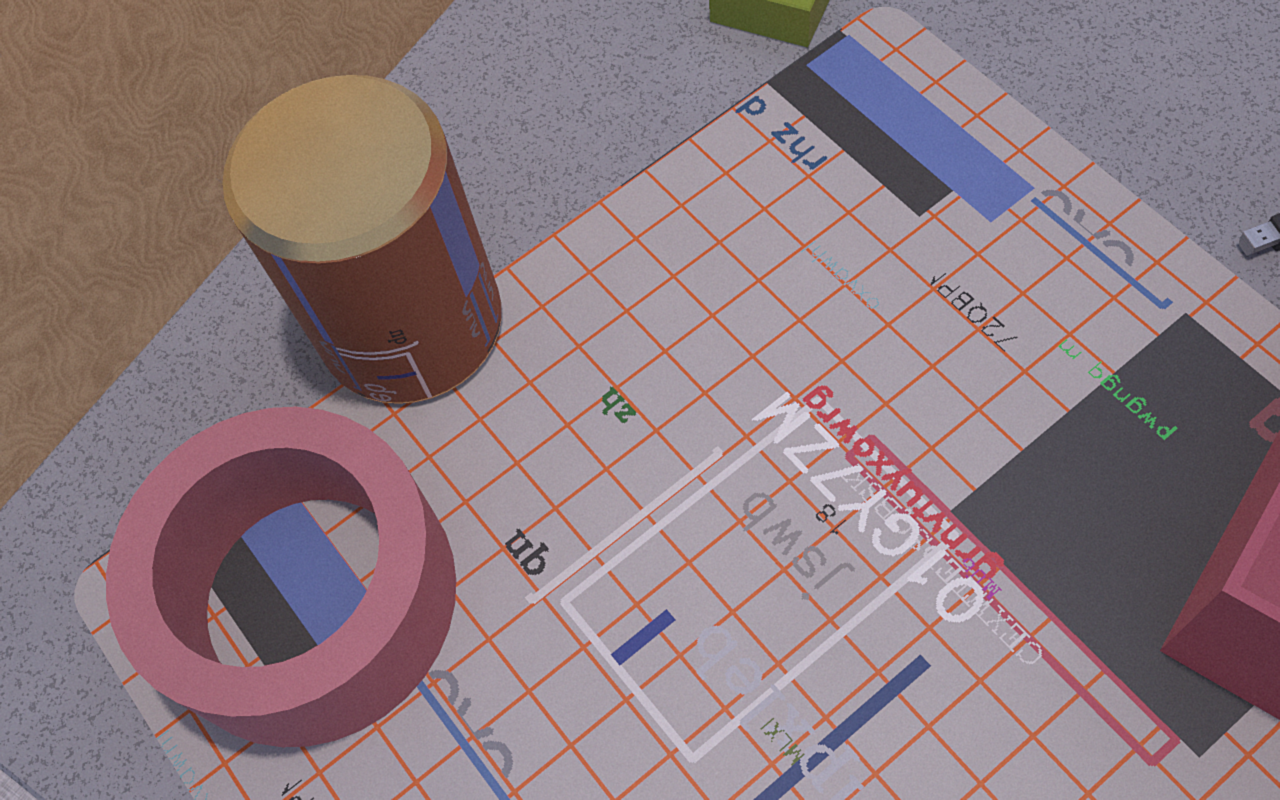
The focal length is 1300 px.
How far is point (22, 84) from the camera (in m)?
0.64
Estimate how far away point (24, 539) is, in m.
0.49
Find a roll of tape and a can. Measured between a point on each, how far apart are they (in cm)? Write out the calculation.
Roll of tape: at (204, 527), depth ≈ 46.1 cm
Can: at (367, 235), depth ≈ 40.7 cm
Difference in the image plane ≈ 11.9 cm
Depth difference = 46.1 − 40.7 = 5.4 cm
Total distance = √(difference in the image plane² + depth difference²) = √(11.9² + 5.4²) = 13.1 cm
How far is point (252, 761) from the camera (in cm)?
44.8
